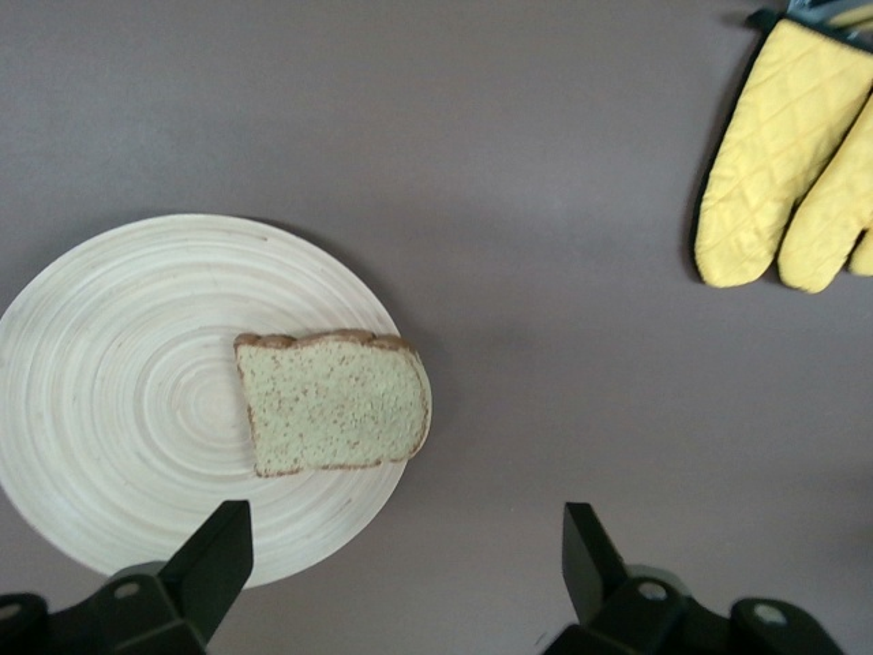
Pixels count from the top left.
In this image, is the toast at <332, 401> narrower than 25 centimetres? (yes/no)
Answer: yes
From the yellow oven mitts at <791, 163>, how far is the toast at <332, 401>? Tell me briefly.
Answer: Approximately 46.7 centimetres.
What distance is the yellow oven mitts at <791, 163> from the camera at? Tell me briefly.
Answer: It's about 48.6 centimetres away.
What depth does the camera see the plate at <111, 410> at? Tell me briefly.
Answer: Roughly 40.0 centimetres.
